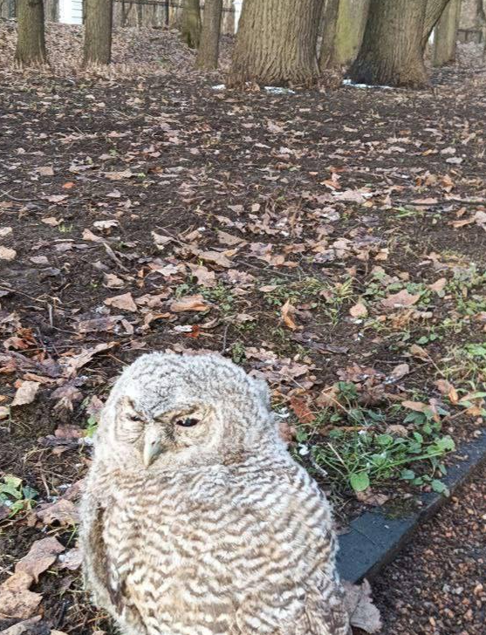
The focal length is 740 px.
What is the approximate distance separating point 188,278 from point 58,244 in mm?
1066

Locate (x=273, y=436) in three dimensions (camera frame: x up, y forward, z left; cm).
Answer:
(-37, 232, -9)

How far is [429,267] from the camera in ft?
18.1

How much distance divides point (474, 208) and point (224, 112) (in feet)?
13.1

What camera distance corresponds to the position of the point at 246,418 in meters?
2.20

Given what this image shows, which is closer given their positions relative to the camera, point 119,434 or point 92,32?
point 119,434

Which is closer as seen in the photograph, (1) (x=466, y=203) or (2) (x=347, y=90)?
(1) (x=466, y=203)

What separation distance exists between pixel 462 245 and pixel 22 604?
462cm

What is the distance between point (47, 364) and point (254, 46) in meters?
8.45

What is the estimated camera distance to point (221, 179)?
715 centimetres

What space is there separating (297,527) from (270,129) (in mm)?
7537

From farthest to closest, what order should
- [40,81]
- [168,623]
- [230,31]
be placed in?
[230,31], [40,81], [168,623]

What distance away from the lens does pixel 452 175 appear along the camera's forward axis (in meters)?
7.80

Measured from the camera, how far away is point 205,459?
83.9 inches

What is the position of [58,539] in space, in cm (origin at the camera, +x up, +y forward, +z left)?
(-84, 280, 70)

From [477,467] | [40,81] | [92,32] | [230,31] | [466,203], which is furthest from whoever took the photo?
[230,31]

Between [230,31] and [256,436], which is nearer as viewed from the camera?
[256,436]

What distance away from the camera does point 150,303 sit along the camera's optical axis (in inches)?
182

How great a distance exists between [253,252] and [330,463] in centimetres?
258

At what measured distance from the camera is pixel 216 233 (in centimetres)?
586

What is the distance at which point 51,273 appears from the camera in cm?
487

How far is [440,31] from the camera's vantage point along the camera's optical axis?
22392mm

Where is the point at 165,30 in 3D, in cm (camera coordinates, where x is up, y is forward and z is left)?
(1069, 2764, 291)
